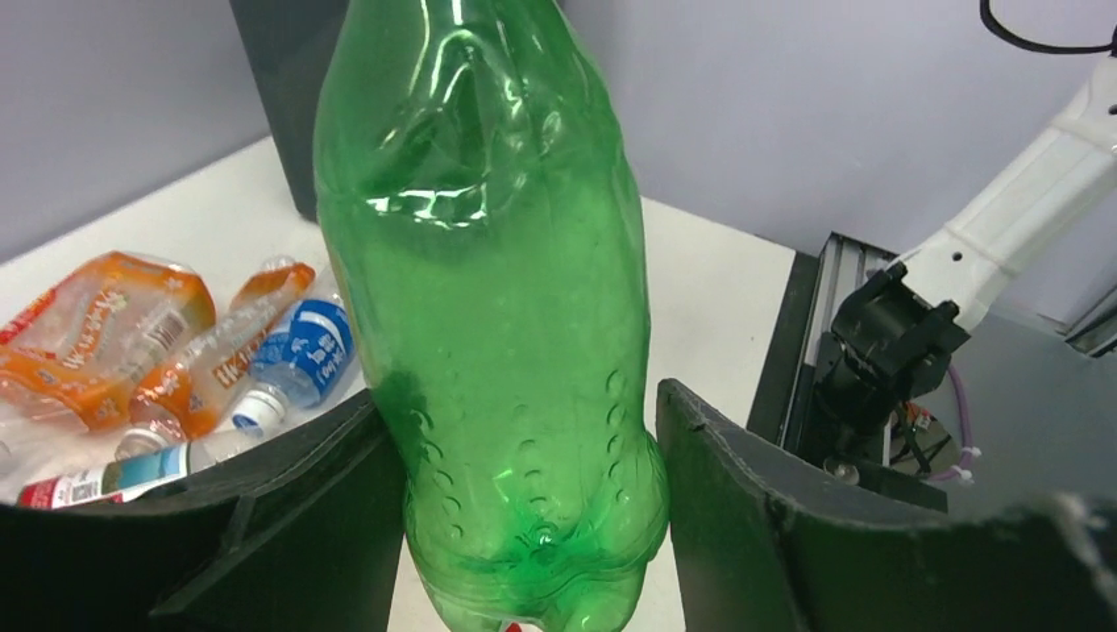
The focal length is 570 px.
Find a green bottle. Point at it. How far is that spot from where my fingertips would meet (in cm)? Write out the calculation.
Where the fingertips would meet: at (535, 388), depth ≈ 14.9 cm
Green bottle: at (478, 198), depth ≈ 8.5 cm
Forward = object depth - fingertip depth = 8.5 - 14.9 = -6.4 cm
Right of the fingertips ≈ -0.6 cm
Down from the fingertips ≈ -3.5 cm
Total distance = sqrt(forward^2 + right^2 + down^2) = sqrt((-6.4)^2 + (-0.6)^2 + (-3.5)^2) = 7.3 cm
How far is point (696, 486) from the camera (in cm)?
10.7
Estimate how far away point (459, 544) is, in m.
0.113
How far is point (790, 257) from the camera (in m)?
0.713
